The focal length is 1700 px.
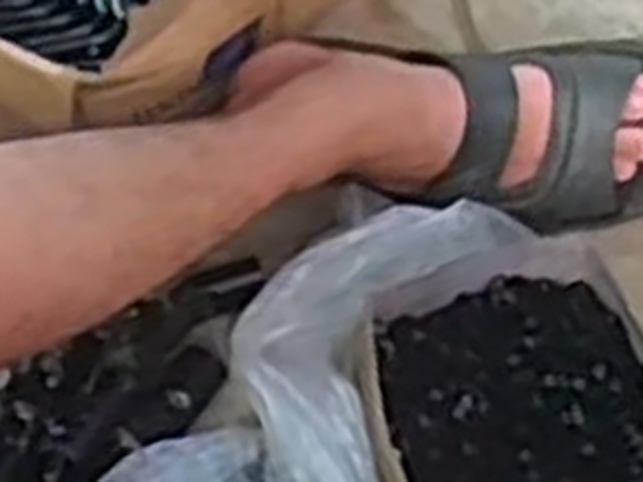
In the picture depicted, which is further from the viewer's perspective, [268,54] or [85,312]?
[268,54]

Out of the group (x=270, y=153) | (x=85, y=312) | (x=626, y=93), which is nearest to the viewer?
(x=85, y=312)

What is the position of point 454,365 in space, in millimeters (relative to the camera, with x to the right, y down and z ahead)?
(71, 67, 909)

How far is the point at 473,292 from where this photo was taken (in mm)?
916

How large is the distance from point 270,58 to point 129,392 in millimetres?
209

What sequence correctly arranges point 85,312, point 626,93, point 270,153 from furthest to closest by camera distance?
point 626,93, point 270,153, point 85,312

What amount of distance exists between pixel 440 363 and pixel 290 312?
85 millimetres

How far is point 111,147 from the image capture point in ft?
2.660

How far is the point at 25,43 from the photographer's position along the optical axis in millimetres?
984

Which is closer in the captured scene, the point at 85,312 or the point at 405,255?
the point at 85,312

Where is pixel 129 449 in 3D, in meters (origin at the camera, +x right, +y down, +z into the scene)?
(-0.102, 0.111, 0.905)

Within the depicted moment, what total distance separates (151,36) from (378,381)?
0.238 m

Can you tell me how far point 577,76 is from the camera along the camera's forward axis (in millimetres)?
964

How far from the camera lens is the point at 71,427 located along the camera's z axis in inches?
35.76

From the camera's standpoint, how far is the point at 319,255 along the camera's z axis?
0.914 metres

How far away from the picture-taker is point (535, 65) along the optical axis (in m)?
0.961

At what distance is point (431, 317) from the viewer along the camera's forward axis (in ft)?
2.998

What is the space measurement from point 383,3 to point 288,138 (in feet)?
0.855

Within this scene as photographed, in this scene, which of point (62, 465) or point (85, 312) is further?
point (62, 465)

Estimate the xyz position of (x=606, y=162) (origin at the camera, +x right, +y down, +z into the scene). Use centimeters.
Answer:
(16.3, -4.5, 96.6)

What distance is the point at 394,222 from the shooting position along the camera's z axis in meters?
0.912

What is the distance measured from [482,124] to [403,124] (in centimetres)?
6.3

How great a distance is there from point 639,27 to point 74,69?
40.8cm
